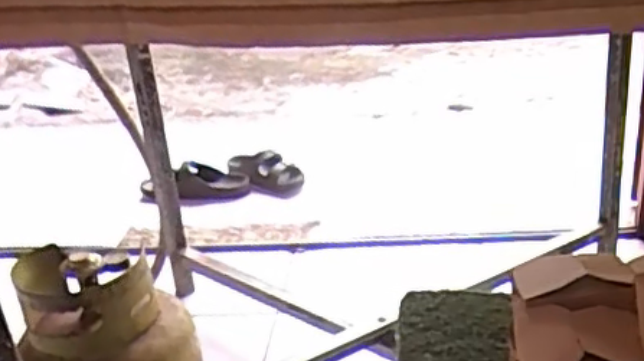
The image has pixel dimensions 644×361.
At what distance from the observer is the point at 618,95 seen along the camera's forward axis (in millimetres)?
1318

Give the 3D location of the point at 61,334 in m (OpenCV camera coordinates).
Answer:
(-0.365, 0.221, 1.202)

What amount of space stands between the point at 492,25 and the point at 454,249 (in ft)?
3.638

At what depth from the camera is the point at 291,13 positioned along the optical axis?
67.1cm

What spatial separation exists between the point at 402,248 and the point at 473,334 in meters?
0.985

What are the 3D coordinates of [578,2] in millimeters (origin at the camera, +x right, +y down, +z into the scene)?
(194, -134, 603)

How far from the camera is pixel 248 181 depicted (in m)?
2.529

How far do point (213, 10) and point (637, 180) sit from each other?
3.978 ft

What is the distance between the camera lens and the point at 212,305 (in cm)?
162.9

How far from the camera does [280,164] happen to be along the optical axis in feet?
8.073

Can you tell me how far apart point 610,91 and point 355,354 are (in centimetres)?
63.6

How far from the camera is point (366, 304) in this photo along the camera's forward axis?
1.799 m

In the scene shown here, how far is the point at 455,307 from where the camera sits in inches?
30.60

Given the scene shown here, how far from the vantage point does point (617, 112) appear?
52.41 inches

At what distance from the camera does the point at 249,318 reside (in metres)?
1.575

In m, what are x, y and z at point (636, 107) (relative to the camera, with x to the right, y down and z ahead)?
(0.580, -0.136, 1.450)
